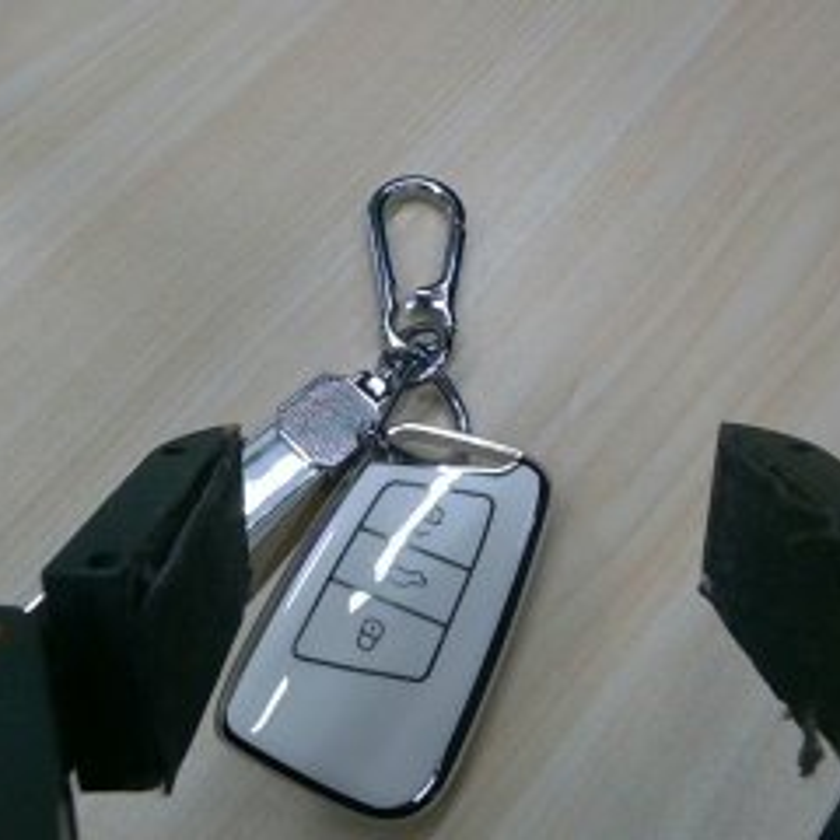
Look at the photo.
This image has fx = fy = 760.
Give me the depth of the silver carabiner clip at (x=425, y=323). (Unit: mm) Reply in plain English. It's about 163mm away.
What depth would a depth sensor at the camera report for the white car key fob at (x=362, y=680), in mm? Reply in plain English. Its depth is about 127mm.
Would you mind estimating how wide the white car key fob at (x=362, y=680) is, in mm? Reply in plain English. Just about 39mm.
